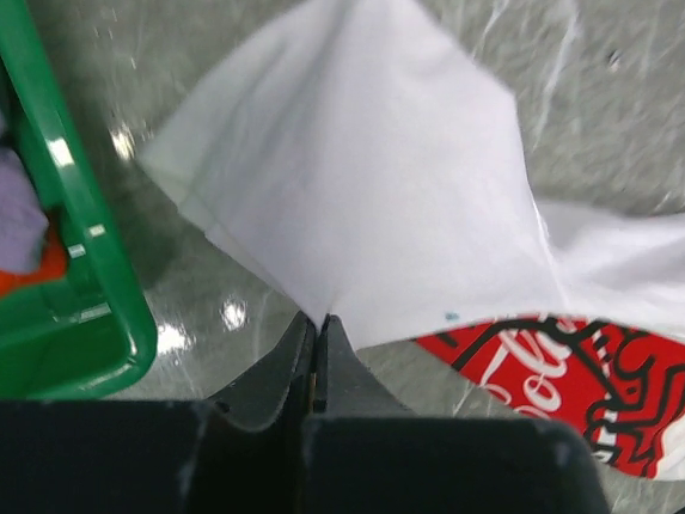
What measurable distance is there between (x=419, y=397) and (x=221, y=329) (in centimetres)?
13.8

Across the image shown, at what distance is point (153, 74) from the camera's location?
21.6cm

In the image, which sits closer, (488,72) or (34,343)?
(34,343)

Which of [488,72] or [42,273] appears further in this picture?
[488,72]

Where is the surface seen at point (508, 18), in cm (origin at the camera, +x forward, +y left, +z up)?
(27.1, -9.6, 13.7)

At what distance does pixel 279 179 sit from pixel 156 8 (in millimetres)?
93

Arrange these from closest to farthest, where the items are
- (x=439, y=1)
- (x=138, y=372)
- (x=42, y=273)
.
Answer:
(x=138, y=372) → (x=42, y=273) → (x=439, y=1)

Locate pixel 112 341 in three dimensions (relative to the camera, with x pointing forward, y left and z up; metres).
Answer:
(0.192, 0.095, -0.035)

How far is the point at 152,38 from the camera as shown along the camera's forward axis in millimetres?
213

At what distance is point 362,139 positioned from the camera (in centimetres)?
23.5

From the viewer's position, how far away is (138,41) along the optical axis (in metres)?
0.21

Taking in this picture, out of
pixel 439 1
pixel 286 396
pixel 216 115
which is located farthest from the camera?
pixel 439 1

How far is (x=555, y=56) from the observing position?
28.7 centimetres

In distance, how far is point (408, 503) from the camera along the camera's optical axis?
1.16 inches

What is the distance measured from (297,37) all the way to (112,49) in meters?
0.08

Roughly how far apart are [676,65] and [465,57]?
177mm

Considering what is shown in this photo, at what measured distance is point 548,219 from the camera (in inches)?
11.11

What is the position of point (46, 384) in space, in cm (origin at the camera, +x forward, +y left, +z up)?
(17.3, 11.2, -4.8)

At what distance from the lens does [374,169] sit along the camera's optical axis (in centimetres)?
23.7

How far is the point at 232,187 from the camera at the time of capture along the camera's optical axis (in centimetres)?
23.1

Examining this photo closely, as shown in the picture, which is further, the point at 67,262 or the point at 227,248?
the point at 227,248

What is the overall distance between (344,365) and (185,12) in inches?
7.57

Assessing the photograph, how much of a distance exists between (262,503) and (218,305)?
0.20m
